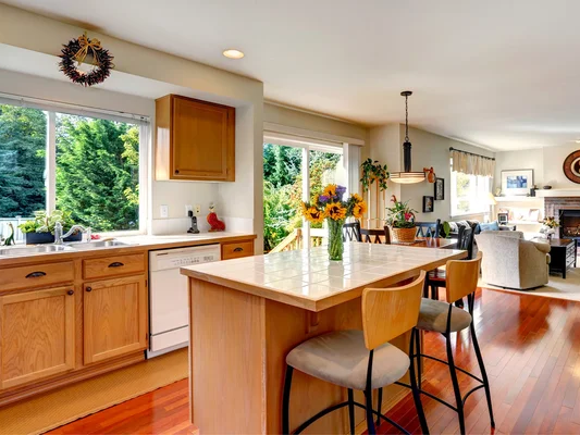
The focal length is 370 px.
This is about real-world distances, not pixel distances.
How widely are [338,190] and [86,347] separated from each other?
6.82 ft

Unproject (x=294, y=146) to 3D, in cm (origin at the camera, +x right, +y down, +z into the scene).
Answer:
(6, -96, 491)

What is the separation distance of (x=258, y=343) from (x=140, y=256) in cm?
167

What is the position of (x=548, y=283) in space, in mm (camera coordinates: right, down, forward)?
(3817, 970, 5279)

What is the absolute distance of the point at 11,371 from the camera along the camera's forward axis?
2308 millimetres

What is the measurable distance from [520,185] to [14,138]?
10.0m

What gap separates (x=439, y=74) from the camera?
3.49 metres

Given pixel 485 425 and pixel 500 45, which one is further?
pixel 500 45

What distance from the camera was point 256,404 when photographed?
1606mm

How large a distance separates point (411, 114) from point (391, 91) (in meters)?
1.26

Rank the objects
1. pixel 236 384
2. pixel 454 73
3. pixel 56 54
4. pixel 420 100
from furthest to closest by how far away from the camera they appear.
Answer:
pixel 420 100 > pixel 454 73 > pixel 56 54 > pixel 236 384

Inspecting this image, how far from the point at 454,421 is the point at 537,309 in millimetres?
2775

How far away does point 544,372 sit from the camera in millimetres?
2633

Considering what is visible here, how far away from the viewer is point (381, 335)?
138 cm

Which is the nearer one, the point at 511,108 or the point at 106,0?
the point at 106,0

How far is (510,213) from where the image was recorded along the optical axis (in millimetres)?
9223

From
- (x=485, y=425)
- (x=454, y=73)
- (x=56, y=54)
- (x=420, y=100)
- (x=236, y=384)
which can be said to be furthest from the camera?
(x=420, y=100)

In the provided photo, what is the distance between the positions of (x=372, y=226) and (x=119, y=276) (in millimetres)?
4161

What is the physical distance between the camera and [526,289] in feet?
16.1

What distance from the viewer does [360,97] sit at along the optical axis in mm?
4282

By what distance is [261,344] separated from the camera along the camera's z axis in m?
1.57

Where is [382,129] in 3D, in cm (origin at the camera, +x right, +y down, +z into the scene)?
(151, -142, 590)

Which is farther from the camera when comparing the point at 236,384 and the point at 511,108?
the point at 511,108
